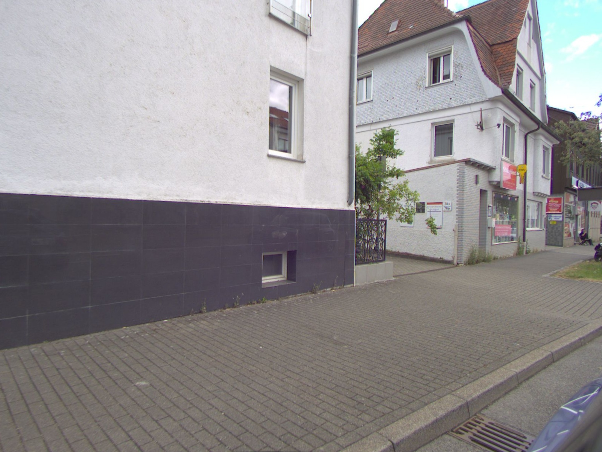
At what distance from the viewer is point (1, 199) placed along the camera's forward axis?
3418 millimetres

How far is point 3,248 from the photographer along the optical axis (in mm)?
3456

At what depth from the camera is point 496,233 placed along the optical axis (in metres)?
15.4

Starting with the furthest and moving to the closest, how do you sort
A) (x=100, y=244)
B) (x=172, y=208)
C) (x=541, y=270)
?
(x=541, y=270)
(x=172, y=208)
(x=100, y=244)

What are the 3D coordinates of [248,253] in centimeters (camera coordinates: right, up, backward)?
(-82, -41, -578)

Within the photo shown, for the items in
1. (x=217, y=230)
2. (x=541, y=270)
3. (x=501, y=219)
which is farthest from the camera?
(x=501, y=219)

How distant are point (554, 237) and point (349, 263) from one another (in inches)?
1017

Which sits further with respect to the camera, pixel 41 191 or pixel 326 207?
pixel 326 207

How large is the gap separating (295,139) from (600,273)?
35.0 ft

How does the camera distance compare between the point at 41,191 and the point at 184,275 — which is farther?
the point at 184,275

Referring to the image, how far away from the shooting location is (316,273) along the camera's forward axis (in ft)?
23.1

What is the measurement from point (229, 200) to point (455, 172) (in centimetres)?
999

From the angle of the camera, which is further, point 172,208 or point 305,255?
point 305,255

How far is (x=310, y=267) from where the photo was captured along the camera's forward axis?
22.6 feet

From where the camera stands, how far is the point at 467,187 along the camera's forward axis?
508 inches

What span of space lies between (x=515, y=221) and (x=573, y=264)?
3.85 meters

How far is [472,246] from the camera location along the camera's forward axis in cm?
1341

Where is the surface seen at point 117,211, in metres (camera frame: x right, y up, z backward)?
(-2.17, 0.17, -4.25)

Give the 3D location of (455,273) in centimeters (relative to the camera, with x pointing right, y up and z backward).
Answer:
(423, -125, -1067)

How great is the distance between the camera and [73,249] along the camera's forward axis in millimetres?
3934

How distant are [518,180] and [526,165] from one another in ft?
2.34

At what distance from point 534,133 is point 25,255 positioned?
22.1 meters

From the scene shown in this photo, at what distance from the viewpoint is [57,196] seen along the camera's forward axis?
377 centimetres
